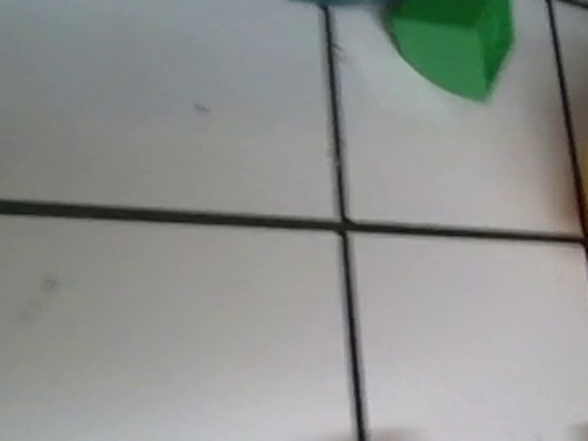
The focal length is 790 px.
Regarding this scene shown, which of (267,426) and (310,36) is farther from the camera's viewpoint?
(310,36)

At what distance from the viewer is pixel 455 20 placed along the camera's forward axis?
0.783ft

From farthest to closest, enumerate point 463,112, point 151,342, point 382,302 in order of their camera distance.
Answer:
point 463,112
point 382,302
point 151,342

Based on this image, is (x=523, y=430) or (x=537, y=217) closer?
(x=523, y=430)

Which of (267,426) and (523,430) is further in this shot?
(523,430)

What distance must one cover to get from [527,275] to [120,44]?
0.14 metres

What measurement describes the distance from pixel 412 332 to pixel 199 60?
9.9 centimetres

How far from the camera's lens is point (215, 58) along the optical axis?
0.754 ft

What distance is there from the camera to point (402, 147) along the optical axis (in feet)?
0.82

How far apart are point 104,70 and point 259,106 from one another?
1.68 inches

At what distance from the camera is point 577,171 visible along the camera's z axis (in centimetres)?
28.0

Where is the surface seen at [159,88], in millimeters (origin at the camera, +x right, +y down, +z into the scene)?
(-35, -35, 220)

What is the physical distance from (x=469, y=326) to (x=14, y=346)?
0.422 ft

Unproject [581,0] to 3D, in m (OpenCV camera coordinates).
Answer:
(0.117, -0.090, 0.308)

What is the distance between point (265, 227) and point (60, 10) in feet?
0.25

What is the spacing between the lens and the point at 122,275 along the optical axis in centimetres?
20.3

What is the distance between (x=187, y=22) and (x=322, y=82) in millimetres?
43

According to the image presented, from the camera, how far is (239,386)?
0.21 meters

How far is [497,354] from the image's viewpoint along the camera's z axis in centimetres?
24.3

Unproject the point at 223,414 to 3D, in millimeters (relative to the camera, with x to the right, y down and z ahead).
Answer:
(-17, 49, 203)

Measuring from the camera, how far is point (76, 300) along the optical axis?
197 millimetres

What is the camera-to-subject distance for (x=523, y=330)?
25.0 centimetres

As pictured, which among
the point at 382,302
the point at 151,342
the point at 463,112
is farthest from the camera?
the point at 463,112
